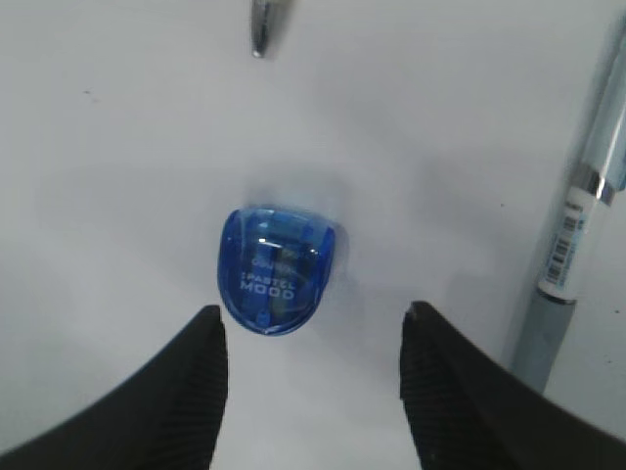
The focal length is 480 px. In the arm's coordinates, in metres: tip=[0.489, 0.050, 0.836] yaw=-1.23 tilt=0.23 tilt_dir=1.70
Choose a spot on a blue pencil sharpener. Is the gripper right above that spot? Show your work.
Blue pencil sharpener: pixel (276, 271)
Going straight down, the gripper lands at: (334, 253)
Gap right in the picture ~ -0.017 m
Gap up in the picture ~ -0.003 m
Picture right, in the arm's axes = (cos(yaw), sin(yaw)) = (cos(-1.23), sin(-1.23)) = (0.334, -0.942)
Picture up, in the arm's axes = (-sin(yaw), cos(yaw)) = (0.942, 0.334)
Move = gap right * picture right + gap up * picture up = -0.017 * (0.334, -0.942) + (-0.003) * (0.942, 0.334) = (-0.009, 0.015) m
Goal = tip + move = (0.489, 0.050) + (-0.009, 0.015) = (0.480, 0.065) m
Distance to move = sqrt((-0.009)**2 + 0.015**2) = 0.017 m
Lined up (within 0.02 m)? 0.017 < 0.02, so yes
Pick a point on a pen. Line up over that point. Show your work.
Pen: pixel (584, 220)
Going straight down, the gripper lands at: (334, 253)
Gap right in the picture ~ 0.072 m
Gap up in the picture ~ 0.016 m
Picture right, in the arm's axes = (cos(yaw), sin(yaw)) = (cos(-1.23), sin(-1.23)) = (0.334, -0.942)
Picture up, in the arm's axes = (-sin(yaw), cos(yaw)) = (0.942, 0.334)
Move = gap right * picture right + gap up * picture up = 0.072 * (0.334, -0.942) + 0.016 * (0.942, 0.334) = (0.039, -0.062) m
Goal = tip + move = (0.489, 0.050) + (0.039, -0.062) = (0.528, -0.012) m
Distance to move = sqrt(0.039**2 + (-0.062)**2) = 0.073 m
Lined up before moving (within 0.02 m)? 0.073 >= 0.02, so no
